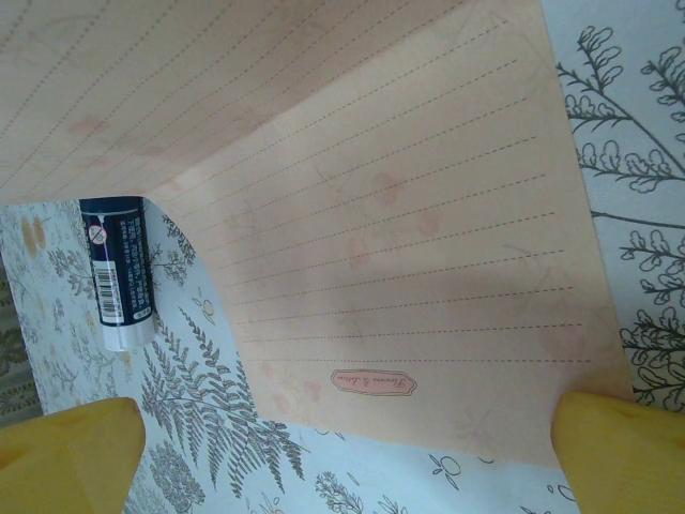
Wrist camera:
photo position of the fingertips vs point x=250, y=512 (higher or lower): higher
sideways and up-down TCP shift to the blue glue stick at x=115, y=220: left by 4.3 in, up by 0.2 in
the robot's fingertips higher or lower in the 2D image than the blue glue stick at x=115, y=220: lower
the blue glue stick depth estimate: 7.7 in
